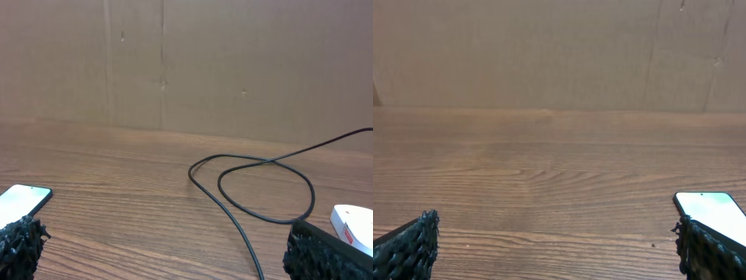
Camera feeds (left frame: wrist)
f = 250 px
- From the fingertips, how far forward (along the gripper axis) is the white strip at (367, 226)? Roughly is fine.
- The along-axis distance from the fingertips to the white strip at (367, 226) works out to 6 inches.
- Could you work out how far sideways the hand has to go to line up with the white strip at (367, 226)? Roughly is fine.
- The arm's lateral step to align the jaws with the white strip at (367, 226) is 9 inches right.
